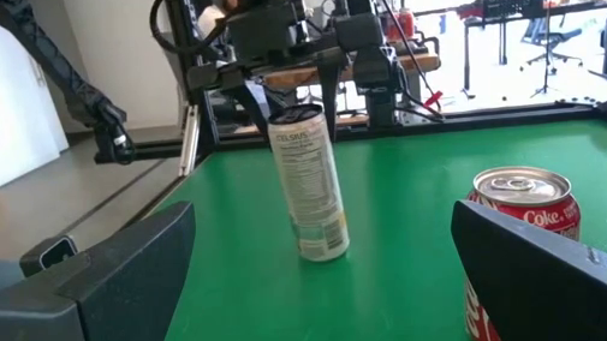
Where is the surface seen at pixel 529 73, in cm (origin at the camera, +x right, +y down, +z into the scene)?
(207.6, -89.1, 357.7)

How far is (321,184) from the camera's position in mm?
373

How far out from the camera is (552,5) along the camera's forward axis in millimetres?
3376

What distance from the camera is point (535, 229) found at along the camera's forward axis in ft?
0.284

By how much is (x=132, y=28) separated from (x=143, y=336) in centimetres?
450.7

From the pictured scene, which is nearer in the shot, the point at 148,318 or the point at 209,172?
the point at 148,318

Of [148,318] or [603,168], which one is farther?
[603,168]

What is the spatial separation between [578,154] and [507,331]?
600 millimetres

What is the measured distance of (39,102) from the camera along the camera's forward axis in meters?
3.738

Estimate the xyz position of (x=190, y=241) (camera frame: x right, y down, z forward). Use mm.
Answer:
(-30, 19, 103)

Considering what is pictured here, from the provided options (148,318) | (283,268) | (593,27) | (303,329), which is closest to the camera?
(148,318)

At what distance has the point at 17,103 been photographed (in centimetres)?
351.3

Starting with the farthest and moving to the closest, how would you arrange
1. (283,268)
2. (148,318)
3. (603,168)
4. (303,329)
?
(603,168), (283,268), (303,329), (148,318)

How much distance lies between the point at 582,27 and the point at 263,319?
4190 millimetres

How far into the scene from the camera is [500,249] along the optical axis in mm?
88

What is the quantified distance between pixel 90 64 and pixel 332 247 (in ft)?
14.868

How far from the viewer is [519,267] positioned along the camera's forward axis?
0.271ft

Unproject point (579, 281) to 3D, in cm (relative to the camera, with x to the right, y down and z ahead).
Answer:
(4.7, 1.9, 6.8)

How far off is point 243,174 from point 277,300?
34.6 cm

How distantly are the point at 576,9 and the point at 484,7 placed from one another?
78.2 centimetres

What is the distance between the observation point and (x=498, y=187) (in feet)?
0.763

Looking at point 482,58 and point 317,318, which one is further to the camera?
point 482,58

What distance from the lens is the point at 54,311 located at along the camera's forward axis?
54mm
